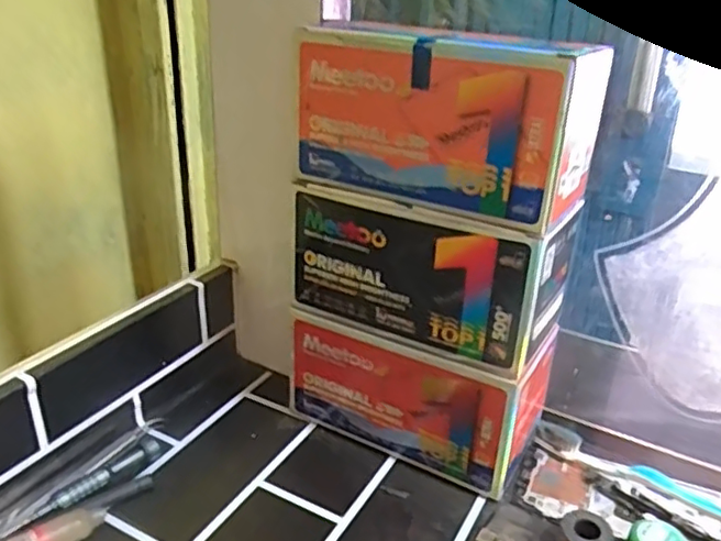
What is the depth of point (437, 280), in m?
0.415
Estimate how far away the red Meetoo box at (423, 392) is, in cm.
50.0
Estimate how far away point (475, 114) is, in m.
0.374
